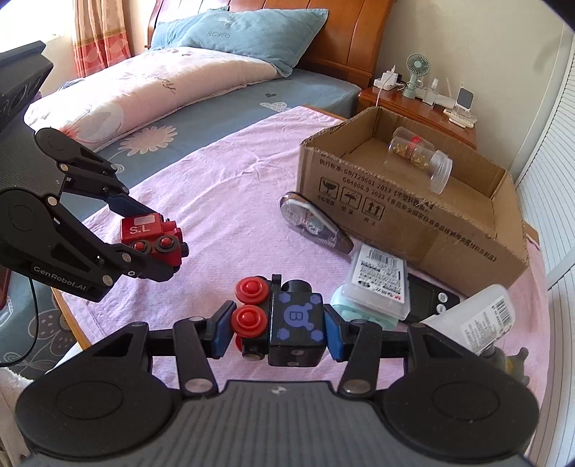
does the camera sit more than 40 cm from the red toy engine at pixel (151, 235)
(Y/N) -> N
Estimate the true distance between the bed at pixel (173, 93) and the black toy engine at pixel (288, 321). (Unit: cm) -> 69.5 cm
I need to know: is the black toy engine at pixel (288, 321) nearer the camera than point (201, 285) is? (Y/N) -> Y
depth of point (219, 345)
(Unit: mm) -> 98 mm
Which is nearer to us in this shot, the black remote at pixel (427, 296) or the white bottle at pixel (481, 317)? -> the white bottle
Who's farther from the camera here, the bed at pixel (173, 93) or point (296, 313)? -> the bed at pixel (173, 93)
